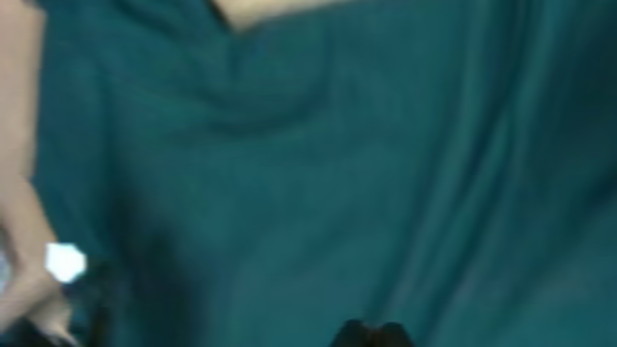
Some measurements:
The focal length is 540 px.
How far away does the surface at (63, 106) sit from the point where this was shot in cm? 49cm
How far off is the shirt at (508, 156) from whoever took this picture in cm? 31cm
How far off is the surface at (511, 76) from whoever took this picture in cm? 29cm
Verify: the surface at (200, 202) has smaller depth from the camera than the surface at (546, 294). no
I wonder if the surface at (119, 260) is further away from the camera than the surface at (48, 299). yes
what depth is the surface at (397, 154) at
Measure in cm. 34cm
